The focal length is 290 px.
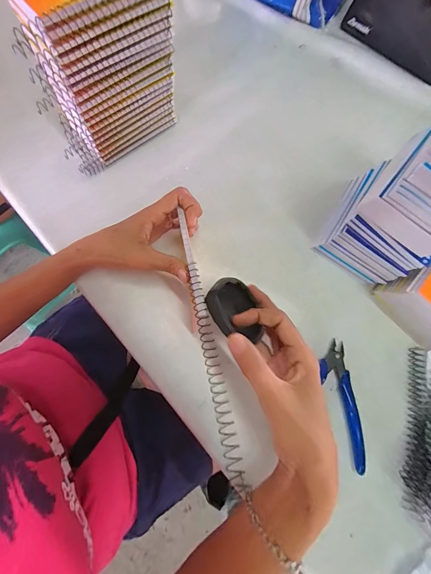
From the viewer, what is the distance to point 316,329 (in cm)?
38.1

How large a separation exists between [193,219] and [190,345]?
5.83 inches

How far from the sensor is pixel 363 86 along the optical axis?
45.5 cm

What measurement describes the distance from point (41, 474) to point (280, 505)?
20.1cm

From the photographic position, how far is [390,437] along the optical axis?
37.8 cm

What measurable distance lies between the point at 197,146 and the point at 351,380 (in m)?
0.361

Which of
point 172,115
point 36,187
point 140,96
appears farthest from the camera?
point 172,115

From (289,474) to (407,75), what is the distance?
614 mm

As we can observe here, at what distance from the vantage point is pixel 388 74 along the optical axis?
463 millimetres

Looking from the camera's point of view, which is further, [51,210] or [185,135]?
[185,135]

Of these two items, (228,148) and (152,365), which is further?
(228,148)

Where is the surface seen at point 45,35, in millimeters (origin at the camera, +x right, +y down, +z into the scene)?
(-139, -205, 183)

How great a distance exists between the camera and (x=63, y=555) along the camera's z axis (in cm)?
25.1

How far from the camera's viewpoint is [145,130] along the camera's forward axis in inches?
14.32

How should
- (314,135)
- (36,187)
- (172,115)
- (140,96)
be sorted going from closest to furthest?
(140,96)
(36,187)
(172,115)
(314,135)

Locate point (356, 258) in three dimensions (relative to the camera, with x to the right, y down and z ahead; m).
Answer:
(0.166, -0.043, 0.368)

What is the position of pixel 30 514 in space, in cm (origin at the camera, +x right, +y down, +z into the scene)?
(-14.3, 16.4, 24.4)

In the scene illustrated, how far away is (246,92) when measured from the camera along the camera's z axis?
16.84 inches

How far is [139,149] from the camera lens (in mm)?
383

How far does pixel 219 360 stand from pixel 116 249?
0.573 ft

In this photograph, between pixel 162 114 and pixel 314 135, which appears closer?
pixel 162 114

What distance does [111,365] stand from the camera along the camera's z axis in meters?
0.514

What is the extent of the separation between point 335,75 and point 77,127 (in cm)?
44.6
